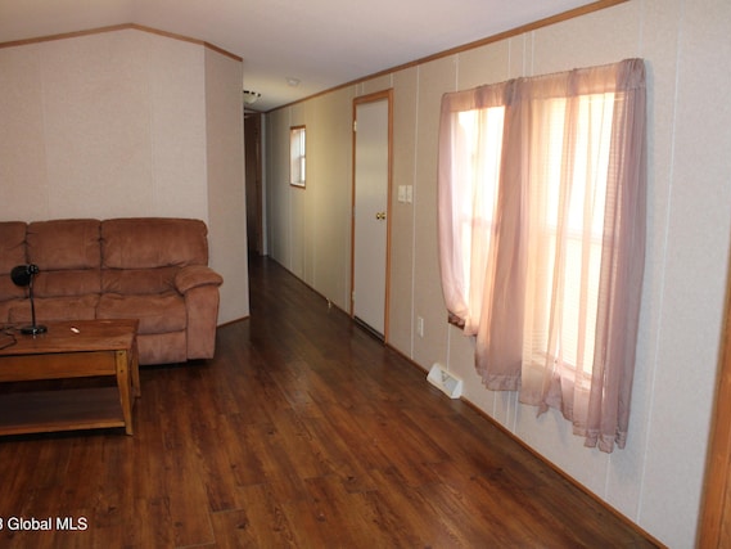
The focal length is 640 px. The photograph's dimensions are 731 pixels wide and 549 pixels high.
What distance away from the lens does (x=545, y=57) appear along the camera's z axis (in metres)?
3.03

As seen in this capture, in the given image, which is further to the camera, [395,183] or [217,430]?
[395,183]

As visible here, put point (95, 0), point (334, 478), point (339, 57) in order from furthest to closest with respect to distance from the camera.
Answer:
1. point (339, 57)
2. point (95, 0)
3. point (334, 478)

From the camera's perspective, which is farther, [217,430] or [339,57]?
[339,57]

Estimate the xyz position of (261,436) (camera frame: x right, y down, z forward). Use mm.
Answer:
(-559, 869, 3429)

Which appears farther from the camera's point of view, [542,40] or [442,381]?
[442,381]

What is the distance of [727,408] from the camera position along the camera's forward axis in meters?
2.02

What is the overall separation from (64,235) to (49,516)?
266cm

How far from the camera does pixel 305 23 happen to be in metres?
3.99

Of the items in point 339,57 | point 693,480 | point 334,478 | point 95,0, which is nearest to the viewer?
point 693,480

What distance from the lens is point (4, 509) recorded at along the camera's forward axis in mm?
2632

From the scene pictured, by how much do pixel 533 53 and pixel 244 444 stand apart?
245cm

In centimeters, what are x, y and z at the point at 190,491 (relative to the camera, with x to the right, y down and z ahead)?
(-78, 96, 284)

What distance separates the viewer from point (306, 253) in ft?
24.9

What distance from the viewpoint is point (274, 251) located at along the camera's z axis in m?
9.34

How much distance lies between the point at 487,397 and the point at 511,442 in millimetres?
345

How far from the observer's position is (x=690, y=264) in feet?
7.45

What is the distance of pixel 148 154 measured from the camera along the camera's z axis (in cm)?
515

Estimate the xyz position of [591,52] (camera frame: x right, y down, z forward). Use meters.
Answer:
(0.96, -0.95, 2.71)

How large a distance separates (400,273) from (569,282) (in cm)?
220

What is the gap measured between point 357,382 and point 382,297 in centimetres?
113

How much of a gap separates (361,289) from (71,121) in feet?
8.99

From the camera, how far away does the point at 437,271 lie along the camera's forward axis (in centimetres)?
426
